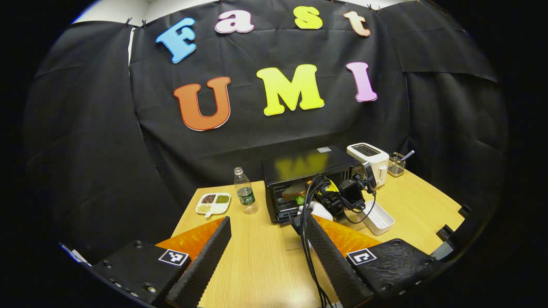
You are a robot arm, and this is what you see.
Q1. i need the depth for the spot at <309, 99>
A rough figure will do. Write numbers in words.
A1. eighty-seven centimetres

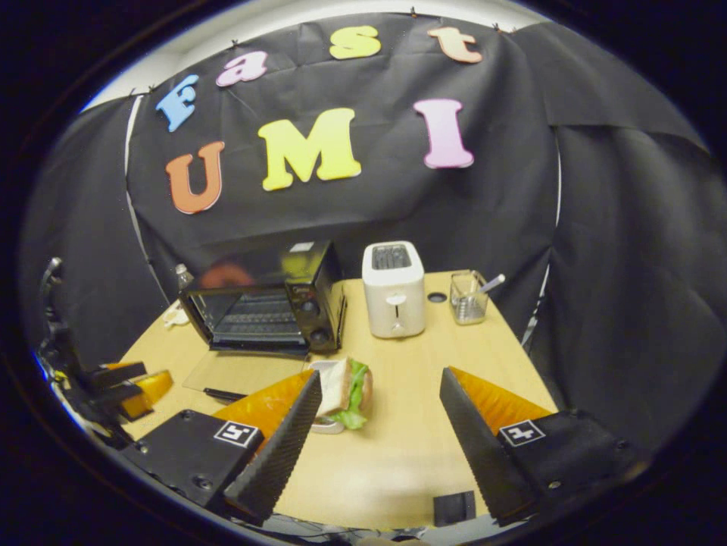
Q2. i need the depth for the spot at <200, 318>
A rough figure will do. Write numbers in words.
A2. forty-six centimetres

